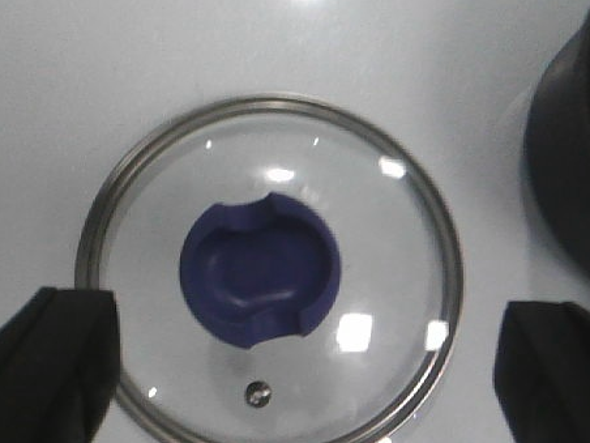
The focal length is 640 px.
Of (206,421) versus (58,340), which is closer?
(58,340)

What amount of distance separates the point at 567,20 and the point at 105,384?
0.977ft

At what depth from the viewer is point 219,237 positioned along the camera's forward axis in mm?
248

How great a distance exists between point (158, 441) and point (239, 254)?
9.5 cm

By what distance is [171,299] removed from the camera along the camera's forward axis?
0.30 meters

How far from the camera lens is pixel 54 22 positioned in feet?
1.07

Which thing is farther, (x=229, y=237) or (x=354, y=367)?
(x=354, y=367)

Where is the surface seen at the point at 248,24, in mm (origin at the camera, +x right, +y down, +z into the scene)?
(-24, -100, 321)

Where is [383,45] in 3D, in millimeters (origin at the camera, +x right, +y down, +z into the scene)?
(44, -88, 316)

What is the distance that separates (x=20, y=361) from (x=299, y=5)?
0.27 m

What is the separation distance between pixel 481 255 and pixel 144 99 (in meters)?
0.18

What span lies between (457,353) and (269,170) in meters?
0.12

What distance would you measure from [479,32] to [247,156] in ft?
0.43

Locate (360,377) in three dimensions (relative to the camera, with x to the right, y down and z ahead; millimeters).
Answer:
(30, 70, 291)

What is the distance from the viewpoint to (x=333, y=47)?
317mm

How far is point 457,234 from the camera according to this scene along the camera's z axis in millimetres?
295

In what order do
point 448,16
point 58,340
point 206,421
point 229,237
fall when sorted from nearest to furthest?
point 58,340
point 229,237
point 206,421
point 448,16

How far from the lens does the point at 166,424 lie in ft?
0.93

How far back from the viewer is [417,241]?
0.982ft

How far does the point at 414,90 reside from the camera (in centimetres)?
31.1

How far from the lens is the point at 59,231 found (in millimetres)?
308

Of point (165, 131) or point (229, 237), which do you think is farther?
point (165, 131)

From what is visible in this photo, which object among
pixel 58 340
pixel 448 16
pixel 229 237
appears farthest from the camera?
pixel 448 16
